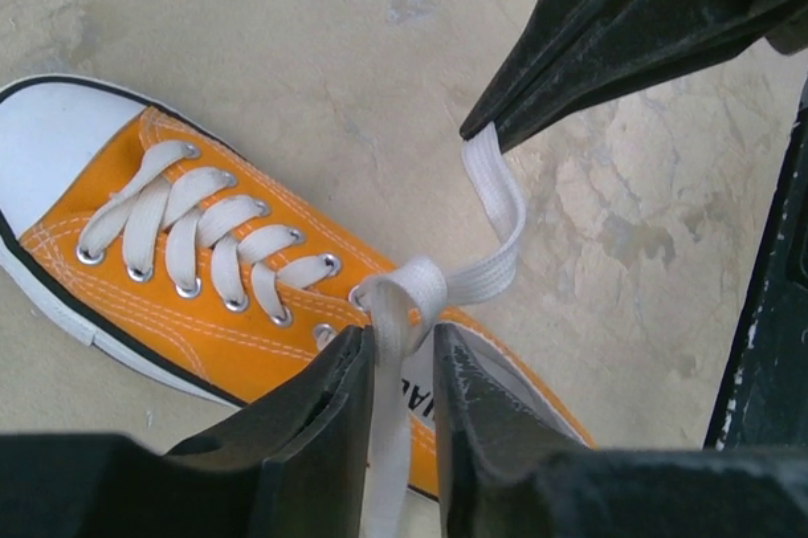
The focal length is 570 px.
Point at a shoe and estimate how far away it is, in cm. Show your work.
Pixel: (160, 247)
Edges: (82, 342), (224, 143)
Size in pixels = √((224 − 82)² + (342 − 143)²) = 244 px
Real size ≈ 8.7 cm
Distance = focal length × real size ÷ size in pixels = 570 × 8.7 ÷ 244 = 20.3 cm
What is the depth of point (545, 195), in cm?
29.7
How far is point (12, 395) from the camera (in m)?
0.205
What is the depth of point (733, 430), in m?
0.293
